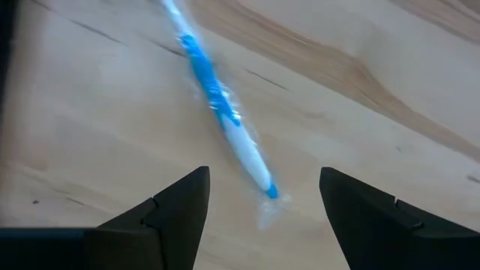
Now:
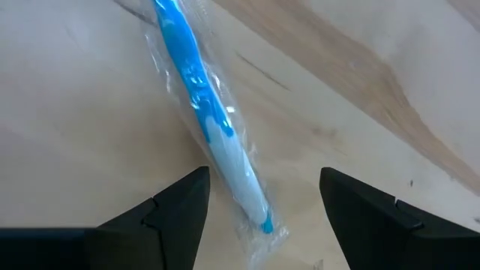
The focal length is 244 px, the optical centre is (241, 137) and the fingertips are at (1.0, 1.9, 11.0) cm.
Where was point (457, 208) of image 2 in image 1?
[450, 169]
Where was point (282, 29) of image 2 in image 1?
[272, 46]
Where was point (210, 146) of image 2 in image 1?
[225, 133]
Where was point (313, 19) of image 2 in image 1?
[293, 36]
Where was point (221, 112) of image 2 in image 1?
[230, 110]
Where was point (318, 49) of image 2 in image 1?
[301, 56]
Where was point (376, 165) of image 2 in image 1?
[363, 136]
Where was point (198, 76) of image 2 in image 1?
[214, 88]
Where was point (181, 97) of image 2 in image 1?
[204, 102]
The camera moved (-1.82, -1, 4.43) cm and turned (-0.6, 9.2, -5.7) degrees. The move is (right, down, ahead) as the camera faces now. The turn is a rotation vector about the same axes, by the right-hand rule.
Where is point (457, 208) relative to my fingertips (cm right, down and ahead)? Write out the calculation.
In image 1: (450, 169)
Lens distortion: small
With the camera's turn undone = (450, 169) rotated by (0.6, -9.2, 5.7) degrees = (386, 180)
Shift in x = 386 − 457 = -71 px
Pixels from centre = 386 − 241 = 145 px
Depth = (focal length × move right − pixels from centre × move ahead) / shift = (244 × (-1.82) − 145 × 4.43) / (-71) = (-444.08 − 642.35) / (-71) = -1086.43 / (-71) = 15.3 cm
Right of the camera ≈ 13.8 cm
Down from the camera ≈ 4.6 cm
From the fingertips = (right, down, depth) − fingertips = (13.8, 4.6, 15.3) − (1.0, 1.9, 11.0) = (12.8, 2.7, 4.3) cm
Would the fingertips close on that exact spot? no
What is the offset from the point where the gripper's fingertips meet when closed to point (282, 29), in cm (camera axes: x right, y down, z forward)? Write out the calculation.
In image 1: (272, 46)
Lens distortion: small
With the camera's turn undone = (272, 46) rotated by (0.6, -9.2, 5.7) degrees = (242, 46)
Shift in x = 242 − 282 = -40 px
Pixels from centre = 242 − 241 = 1 px
Depth = (focal length × move right − pixels from centre × move ahead) / shift = (244 × (-1.82) − 1 × 4.43) / (-40) = (-444.08 − 4.43) / (-40) = -448.51 / (-40) = 11.2 cm
Right of the camera = (x − centre x) × depth / focal length = (282 − 241) × 11.2 / 244 = 1.9 cm
Down from the camera = (y − centre y) × depth / focal length = (29 − 137) × 11.2 / 244 = -5.0 cm
From the fingertips = (right, down, depth) − fingertips = (1.9, -5.0, 11.2) − (1.0, 1.9, 11.0) = (0.9, -6.9, 0.2) cm
Would the fingertips close on that exact spot? no
